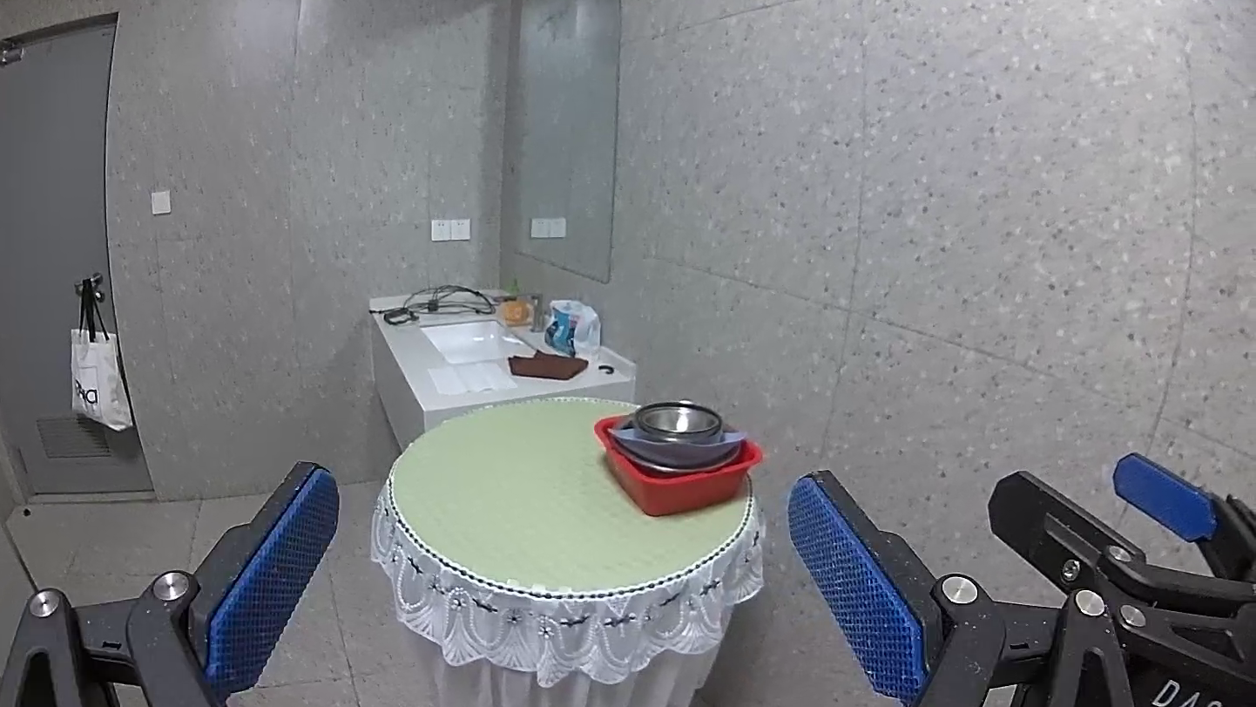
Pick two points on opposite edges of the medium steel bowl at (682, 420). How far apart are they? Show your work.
Real size ≈ 13.9 cm
Edge pixels: (633, 421), (722, 421)
Size in the image = 722 - 633 = 89 px
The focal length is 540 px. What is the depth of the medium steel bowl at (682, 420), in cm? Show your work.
Distance from the camera = focal length × real size / size in the image = 540 × 13.9 / 89 = 84.3 cm
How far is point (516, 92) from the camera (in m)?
2.135
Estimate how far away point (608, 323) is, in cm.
161.0
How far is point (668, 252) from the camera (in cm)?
131.8
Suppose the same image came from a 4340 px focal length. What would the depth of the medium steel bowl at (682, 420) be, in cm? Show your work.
Distance from the camera = focal length × real size / size in the image = 4340 × 13.9 / 89 = 677.8 cm
